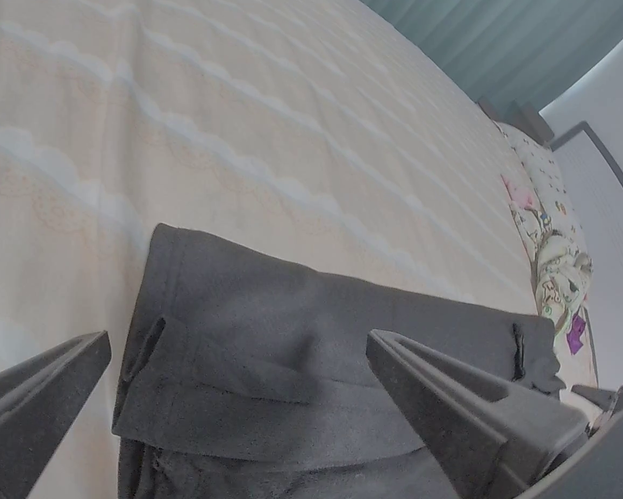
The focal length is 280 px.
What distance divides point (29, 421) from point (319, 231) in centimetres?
17.3

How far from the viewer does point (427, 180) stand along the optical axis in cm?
34.1

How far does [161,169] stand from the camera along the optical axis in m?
0.13

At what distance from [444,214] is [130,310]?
33.4cm

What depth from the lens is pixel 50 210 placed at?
88 mm

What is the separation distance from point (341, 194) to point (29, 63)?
24.1cm

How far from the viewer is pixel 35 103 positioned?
90 mm

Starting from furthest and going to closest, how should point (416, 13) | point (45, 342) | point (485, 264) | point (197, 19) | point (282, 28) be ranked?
1. point (416, 13)
2. point (485, 264)
3. point (282, 28)
4. point (197, 19)
5. point (45, 342)

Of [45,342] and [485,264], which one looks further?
[485,264]

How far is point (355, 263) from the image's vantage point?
0.20 meters

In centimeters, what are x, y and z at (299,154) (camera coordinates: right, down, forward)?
(-0.7, -7.1, 20.7)

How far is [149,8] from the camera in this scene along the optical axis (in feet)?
0.55

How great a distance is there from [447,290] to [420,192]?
111 millimetres

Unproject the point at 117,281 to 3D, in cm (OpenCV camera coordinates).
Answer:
(-7.9, 1.6, 9.9)

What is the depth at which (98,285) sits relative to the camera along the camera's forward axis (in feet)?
0.31

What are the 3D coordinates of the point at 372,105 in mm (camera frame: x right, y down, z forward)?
(87, -181, 339)

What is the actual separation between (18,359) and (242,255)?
0.11 meters

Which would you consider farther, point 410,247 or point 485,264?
point 485,264

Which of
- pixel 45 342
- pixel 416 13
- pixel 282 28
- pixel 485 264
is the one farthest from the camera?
pixel 416 13

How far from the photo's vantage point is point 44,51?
0.10 m

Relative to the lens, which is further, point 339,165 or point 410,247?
point 410,247

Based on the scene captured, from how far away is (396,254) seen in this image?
0.24 m

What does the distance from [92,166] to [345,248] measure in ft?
0.54
